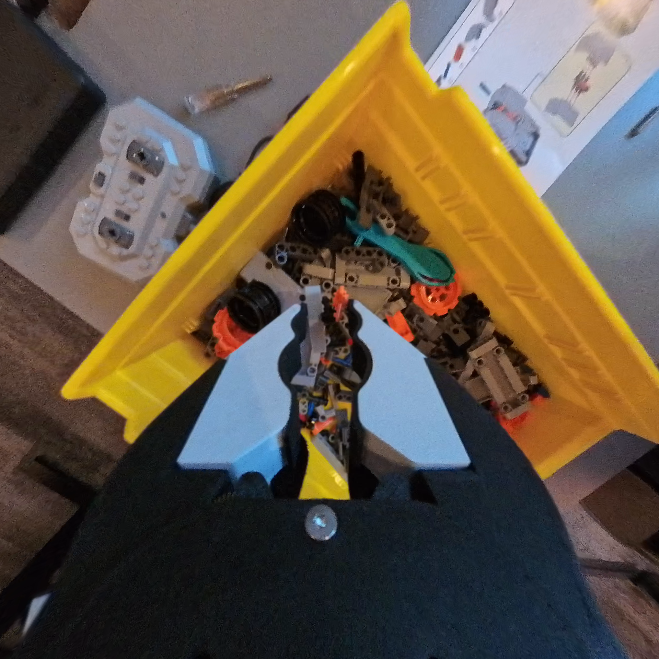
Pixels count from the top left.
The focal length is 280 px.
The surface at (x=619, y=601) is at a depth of 1367 millimeters.
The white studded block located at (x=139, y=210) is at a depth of 169 millimeters.
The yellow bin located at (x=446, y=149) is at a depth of 129 millimeters.
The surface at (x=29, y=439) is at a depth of 1023 millimeters.
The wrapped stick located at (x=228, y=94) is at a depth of 183 millimeters.
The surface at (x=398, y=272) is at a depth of 207 millimeters.
